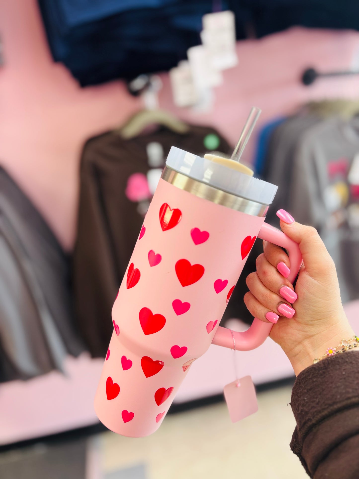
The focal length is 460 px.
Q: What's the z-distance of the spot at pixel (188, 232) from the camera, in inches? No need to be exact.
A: 16
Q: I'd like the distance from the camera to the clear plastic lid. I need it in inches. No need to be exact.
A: 15
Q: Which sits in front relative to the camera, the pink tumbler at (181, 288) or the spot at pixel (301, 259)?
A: pink tumbler at (181, 288)
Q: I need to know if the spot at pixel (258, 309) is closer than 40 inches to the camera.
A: Yes.
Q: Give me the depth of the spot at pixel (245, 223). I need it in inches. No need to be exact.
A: 16
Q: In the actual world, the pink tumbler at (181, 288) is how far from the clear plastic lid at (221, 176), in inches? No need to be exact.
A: 4
